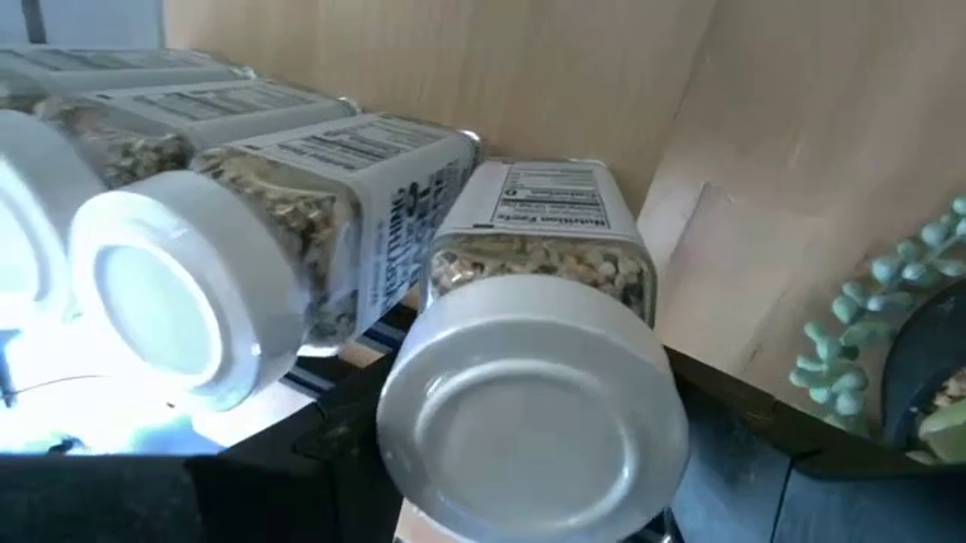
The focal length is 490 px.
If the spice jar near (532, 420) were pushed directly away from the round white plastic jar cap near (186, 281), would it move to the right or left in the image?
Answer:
right
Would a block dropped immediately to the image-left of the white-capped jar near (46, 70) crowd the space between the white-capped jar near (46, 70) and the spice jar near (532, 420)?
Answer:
no
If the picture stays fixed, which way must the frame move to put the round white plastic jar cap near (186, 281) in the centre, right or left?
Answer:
left
